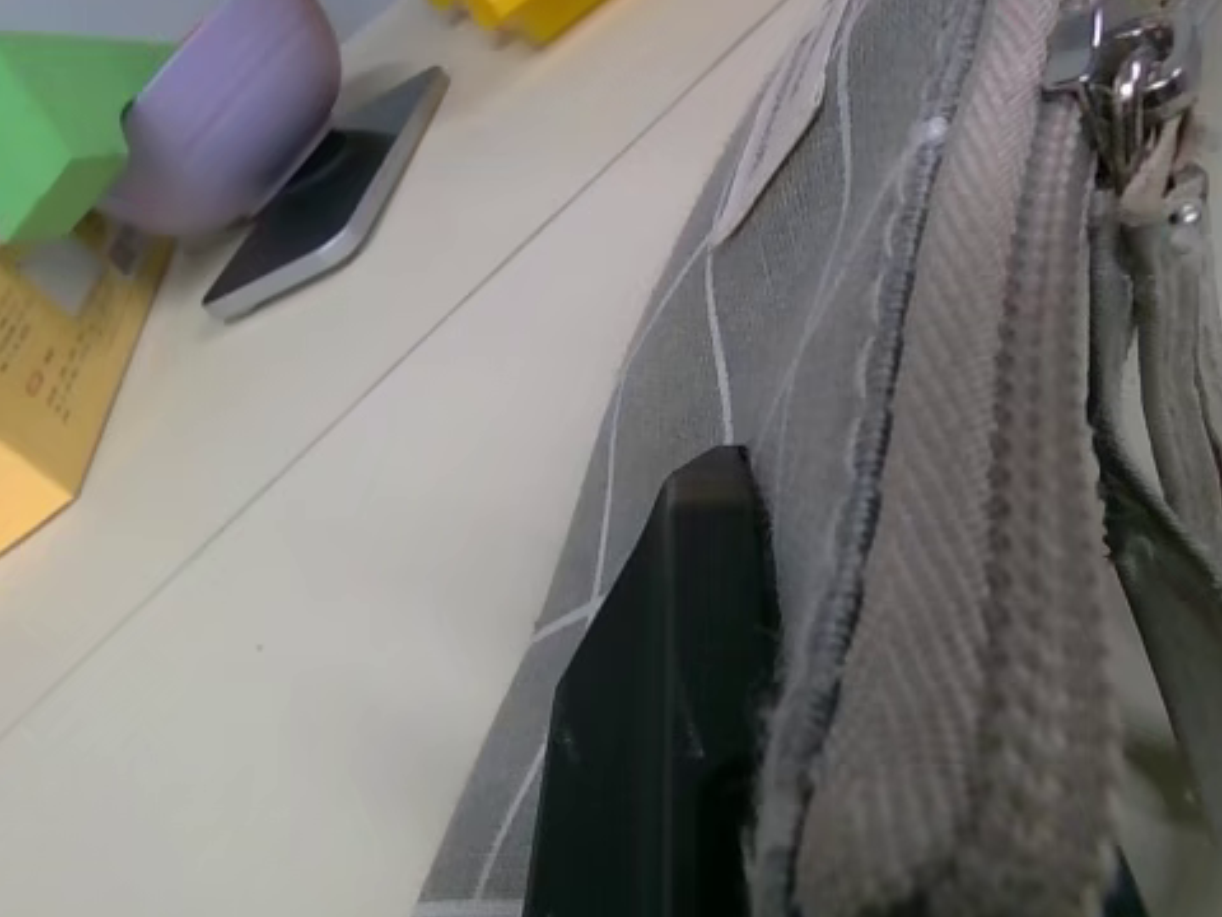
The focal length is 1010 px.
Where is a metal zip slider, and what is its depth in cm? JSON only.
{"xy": [1121, 54], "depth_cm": 6.7}
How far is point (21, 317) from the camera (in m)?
0.352
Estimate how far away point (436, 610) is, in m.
0.184
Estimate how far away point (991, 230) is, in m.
0.064
